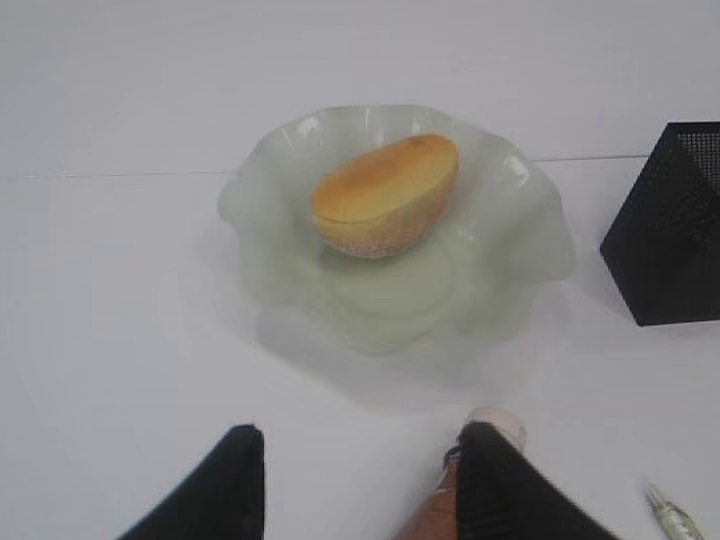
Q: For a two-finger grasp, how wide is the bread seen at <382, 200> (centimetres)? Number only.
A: 6.6
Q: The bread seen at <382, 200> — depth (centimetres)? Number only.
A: 40.1
